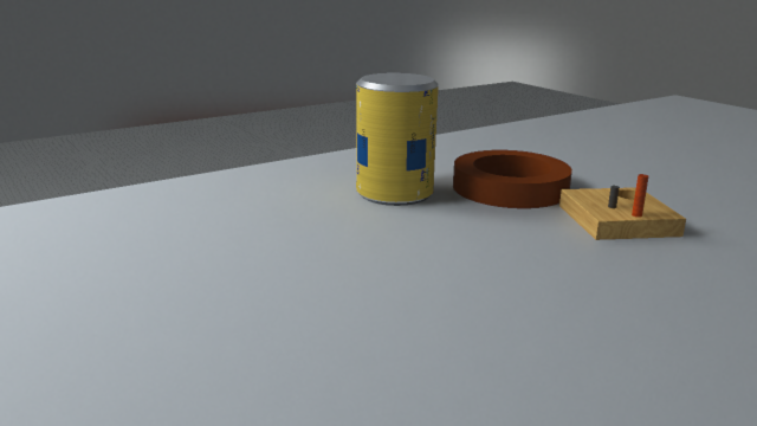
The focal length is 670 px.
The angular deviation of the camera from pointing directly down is 69 degrees.
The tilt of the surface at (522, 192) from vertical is 0 degrees.
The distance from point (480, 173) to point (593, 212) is 116 mm.
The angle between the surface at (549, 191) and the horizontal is 90 degrees.
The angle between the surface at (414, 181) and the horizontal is 90 degrees.
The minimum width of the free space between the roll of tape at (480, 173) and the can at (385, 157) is 23 mm.
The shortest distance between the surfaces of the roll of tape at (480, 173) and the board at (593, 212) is 4 mm.
